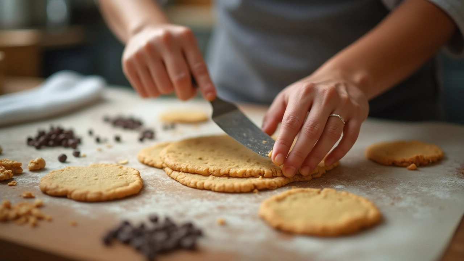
- Which of these is closer to the viewer: the pile of chocolate chips at 155,236 or the metal spatula?
- Looking at the pile of chocolate chips at 155,236 and the metal spatula, the camera sits closer to the pile of chocolate chips.
- For the point at 386,201 and the point at 282,70, whose distance to the camera is larger?
- Measured from the camera, the farther of the point at 386,201 and the point at 282,70 is the point at 282,70.
- Would you say the point at 254,102 or the point at 312,135 is farther from the camera?
- Comparing the point at 254,102 with the point at 312,135, the object at greater depth is the point at 254,102.
- Estimate the real-world distance between the metal spatula at 240,127 and the pile of chocolate chips at 155,236.
- The pile of chocolate chips at 155,236 lies at a distance from the metal spatula at 240,127 of about 21.7 centimeters.
- Between the point at 282,70 and the point at 312,135, what's the distance?
- A straight line from the point at 282,70 to the point at 312,135 would be 28.2 centimeters long.
- how far is it the point at 386,201 to the point at 254,102
- The direct distance between the point at 386,201 and the point at 254,102 works out to 40.7 centimeters.
